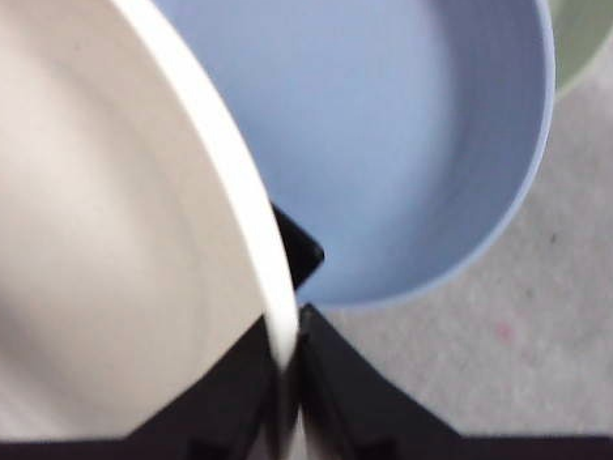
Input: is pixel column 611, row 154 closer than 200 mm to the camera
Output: no
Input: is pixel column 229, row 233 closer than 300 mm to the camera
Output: yes
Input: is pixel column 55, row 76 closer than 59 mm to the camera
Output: no
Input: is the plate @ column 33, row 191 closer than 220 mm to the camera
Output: yes
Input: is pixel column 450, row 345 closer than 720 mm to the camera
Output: yes
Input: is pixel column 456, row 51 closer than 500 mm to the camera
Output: yes
